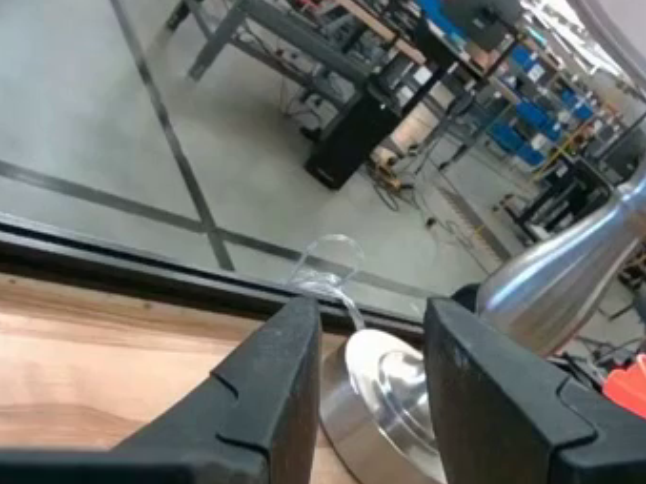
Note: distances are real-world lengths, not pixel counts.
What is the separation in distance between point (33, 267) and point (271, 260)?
2.307 metres

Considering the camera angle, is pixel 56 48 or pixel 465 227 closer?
pixel 56 48

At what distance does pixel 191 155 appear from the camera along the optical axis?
284.8 centimetres

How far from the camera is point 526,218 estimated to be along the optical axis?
5.169 meters

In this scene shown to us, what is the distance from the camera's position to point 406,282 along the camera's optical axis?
344.8 centimetres

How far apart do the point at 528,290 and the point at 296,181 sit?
315.2 centimetres

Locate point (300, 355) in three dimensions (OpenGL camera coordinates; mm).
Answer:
(-3, -15, -81)

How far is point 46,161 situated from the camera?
2.093m

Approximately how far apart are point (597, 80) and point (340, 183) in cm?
249.5

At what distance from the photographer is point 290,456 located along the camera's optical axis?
0.231 ft

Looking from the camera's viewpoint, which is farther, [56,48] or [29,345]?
[56,48]

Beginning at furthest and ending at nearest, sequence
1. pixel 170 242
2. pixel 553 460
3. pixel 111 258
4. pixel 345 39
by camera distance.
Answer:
pixel 345 39, pixel 170 242, pixel 111 258, pixel 553 460

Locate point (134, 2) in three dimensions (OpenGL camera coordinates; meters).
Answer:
(-1.170, 1.483, -3.762)

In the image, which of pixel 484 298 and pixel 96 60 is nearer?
pixel 484 298

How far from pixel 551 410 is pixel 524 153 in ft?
17.768

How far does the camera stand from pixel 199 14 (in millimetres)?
3852

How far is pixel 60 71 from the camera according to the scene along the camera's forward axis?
2.610m

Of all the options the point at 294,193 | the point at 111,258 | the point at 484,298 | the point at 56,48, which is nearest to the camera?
the point at 111,258

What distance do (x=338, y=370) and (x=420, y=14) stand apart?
3939 millimetres

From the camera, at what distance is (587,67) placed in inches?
189.84

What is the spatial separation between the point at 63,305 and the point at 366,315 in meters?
0.250

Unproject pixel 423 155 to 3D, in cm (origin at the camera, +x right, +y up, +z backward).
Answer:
(83.3, 72.1, -509.9)

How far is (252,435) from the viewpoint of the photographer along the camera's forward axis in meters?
0.062
